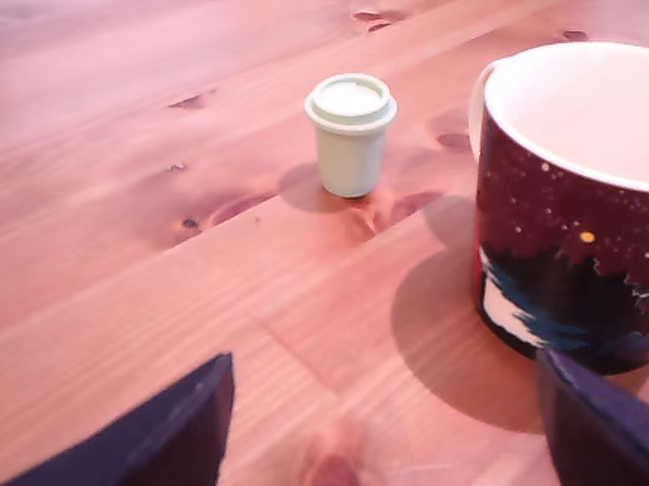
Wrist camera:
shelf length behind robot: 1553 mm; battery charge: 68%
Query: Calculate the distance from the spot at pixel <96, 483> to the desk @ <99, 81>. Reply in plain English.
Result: A string stretched from the spot at pixel <96, 483> to the desk @ <99, 81> would measure 31.0cm.
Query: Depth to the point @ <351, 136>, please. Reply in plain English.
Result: The point @ <351, 136> lies at roughly 25.8cm from the camera.
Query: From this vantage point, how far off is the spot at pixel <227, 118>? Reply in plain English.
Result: The depth at the spot at pixel <227, 118> is 33.1cm.
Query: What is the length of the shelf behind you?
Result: The shelf behind me is 1553 mm long.
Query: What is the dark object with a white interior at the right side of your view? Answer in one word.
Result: Mug
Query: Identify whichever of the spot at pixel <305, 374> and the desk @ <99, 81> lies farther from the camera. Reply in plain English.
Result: As for the spot at pixel <305, 374> and the desk @ <99, 81>, the farther away is the desk @ <99, 81>.
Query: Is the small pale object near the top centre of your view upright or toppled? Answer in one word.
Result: Upright
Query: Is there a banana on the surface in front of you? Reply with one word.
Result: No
